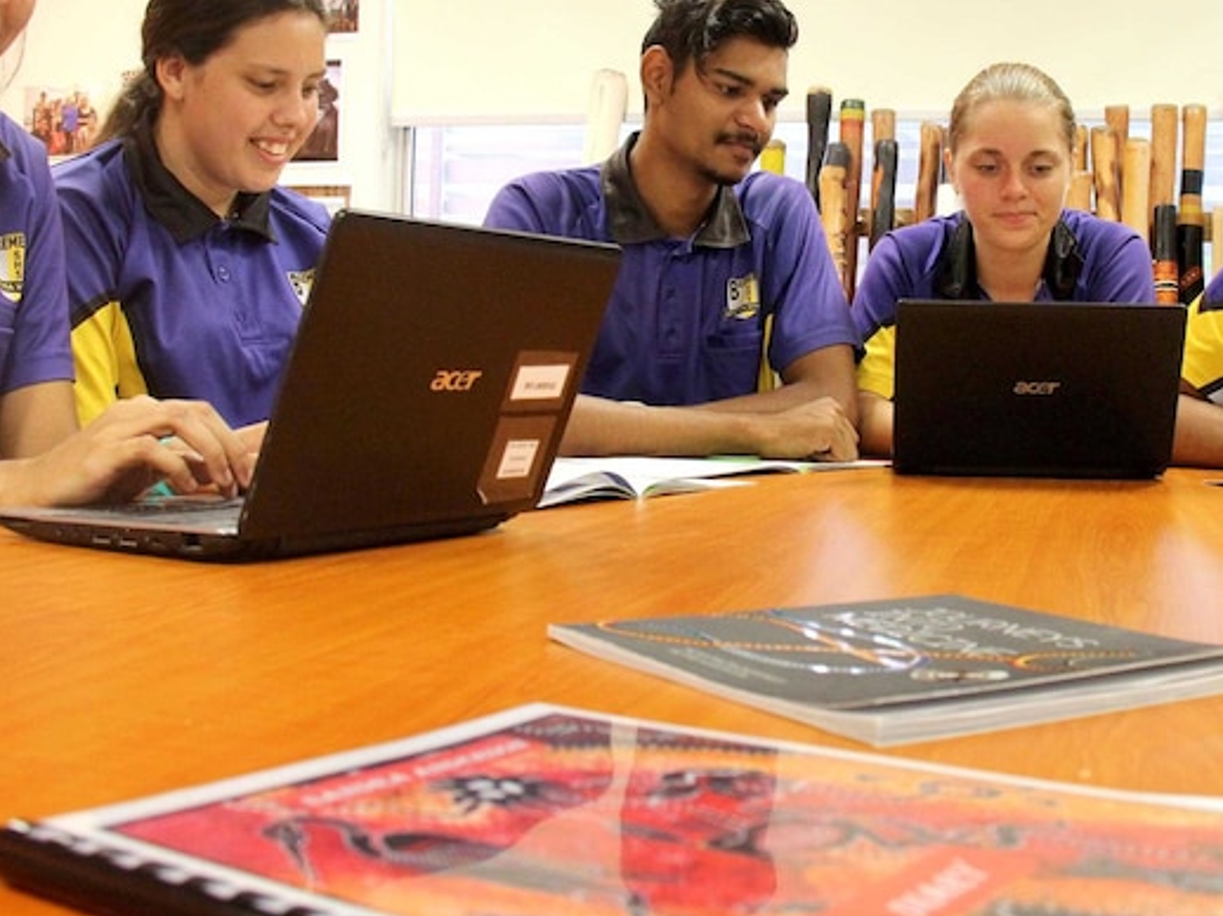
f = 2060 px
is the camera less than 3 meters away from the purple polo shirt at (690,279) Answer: Yes
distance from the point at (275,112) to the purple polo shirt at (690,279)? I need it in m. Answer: 0.54 meters
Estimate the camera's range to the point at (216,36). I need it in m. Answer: 2.12 meters
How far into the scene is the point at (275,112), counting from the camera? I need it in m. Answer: 2.13 meters
